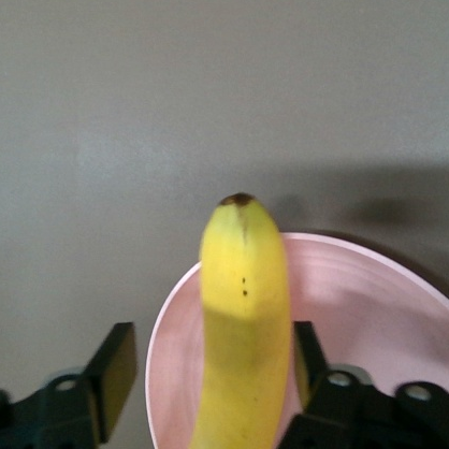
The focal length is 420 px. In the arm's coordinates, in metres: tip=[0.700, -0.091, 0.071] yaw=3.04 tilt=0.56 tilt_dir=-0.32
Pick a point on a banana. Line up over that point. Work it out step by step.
Banana: at (244, 332)
Spot straight below the gripper: (216, 342)
Offset right in the picture ≈ 0.012 m
Offset up in the picture ≈ 0.006 m
Picture right, in the arm's axes = (cos(yaw), sin(yaw)) = (cos(3.04), sin(3.04)) = (-0.995, 0.101)
Picture up, in the arm's axes = (-sin(yaw), cos(yaw)) = (-0.101, -0.995)
Move = offset right × picture right + offset up × picture up = 0.012 × (-0.995, 0.101) + 0.006 × (-0.101, -0.995) = (-0.013, -0.005) m
Target = tip + move = (0.700, -0.091) + (-0.013, -0.005) = (0.687, -0.096) m
Length of the move = √((-0.013)² + (-0.005)²) = 0.014 m
Lined up already (within 0.02 m)? 0.014 < 0.02, so yes
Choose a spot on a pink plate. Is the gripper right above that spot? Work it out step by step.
Pink plate: at (378, 332)
Spot straight below the gripper: (216, 342)
Offset right in the picture ≈ 0.049 m
Offset up in the picture ≈ -0.006 m (measured in the arm's xy plane; from this camera angle, the point appears above the landing spot)
Picture right, in the arm's axes = (cos(yaw), sin(yaw)) = (cos(3.04), sin(3.04)) = (-0.995, 0.101)
Picture up, in the arm's axes = (-sin(yaw), cos(yaw)) = (-0.101, -0.995)
Move = offset right × picture right + offset up × picture up = 0.049 × (-0.995, 0.101) + (-0.006) × (-0.101, -0.995) = (-0.048, 0.011) m
Target = tip + move = (0.700, -0.091) + (-0.048, 0.011) = (0.652, -0.080) m
Length of the move = √((-0.048)² + 0.011²) = 0.049 m
Lined up (within 0.02 m)? 0.049 ≥ 0.02, so no
